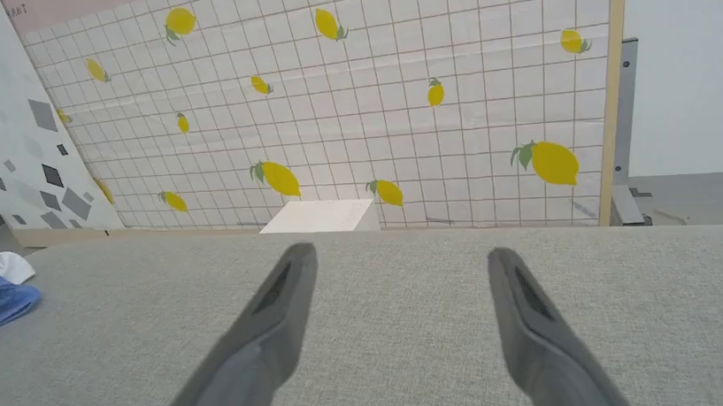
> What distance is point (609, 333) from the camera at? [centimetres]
22.4cm
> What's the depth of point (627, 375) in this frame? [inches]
7.8in
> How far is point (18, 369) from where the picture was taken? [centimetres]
32.0cm
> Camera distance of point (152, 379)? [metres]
0.273m
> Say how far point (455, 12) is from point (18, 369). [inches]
28.4in
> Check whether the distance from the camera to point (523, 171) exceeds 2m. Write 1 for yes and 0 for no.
0
